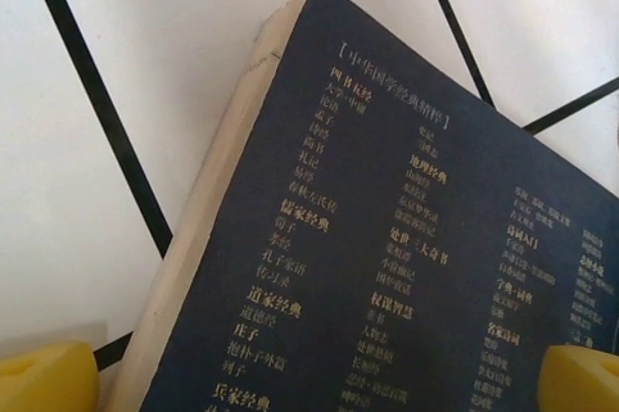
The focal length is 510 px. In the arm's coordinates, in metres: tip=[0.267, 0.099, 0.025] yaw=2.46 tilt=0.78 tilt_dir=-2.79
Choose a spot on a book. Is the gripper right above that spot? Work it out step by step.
Book: at (392, 261)
Spot straight below the gripper: (316, 369)
Error right in the picture ≈ 0.018 m
Error up in the picture ≈ 0.021 m
Picture right, in the arm's axes = (cos(yaw), sin(yaw)) = (cos(2.46), sin(2.46)) = (-0.777, 0.630)
Picture up, in the arm's axes = (-sin(yaw), cos(yaw)) = (-0.630, -0.777)
Move = error right × picture right + error up × picture up = 0.018 × (-0.777, 0.630) + 0.021 × (-0.630, -0.777) = (-0.027, -0.005) m
Goal = tip + move = (0.267, 0.099) + (-0.027, -0.005) = (0.240, 0.094) m
Length of the move = √((-0.027)² + (-0.005)²) = 0.027 m
Lined up (within 0.02 m)? 0.027 ≥ 0.02, so no
